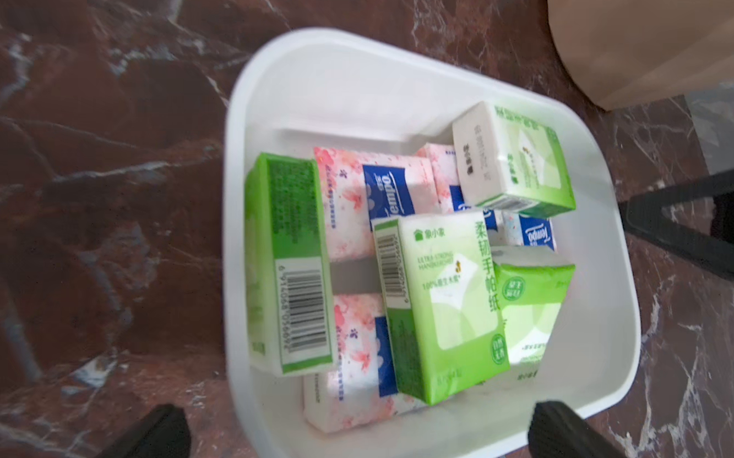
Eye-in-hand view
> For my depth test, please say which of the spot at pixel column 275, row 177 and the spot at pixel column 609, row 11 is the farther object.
The spot at pixel column 609, row 11.
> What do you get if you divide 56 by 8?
Dividing 56 by 8 gives 7.
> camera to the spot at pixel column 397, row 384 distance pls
0.169 m.
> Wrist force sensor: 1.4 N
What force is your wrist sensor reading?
1.4 N
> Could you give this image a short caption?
Tissue packs in a white bin
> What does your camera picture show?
It shows a white plastic bin holding several green and pink packs of tissues, sitting on a dark reddish-brown marbled surface.
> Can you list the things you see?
White bin, green and pink tissue packs, marbled surface
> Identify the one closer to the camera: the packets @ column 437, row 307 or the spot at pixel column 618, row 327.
The packets @ column 437, row 307.
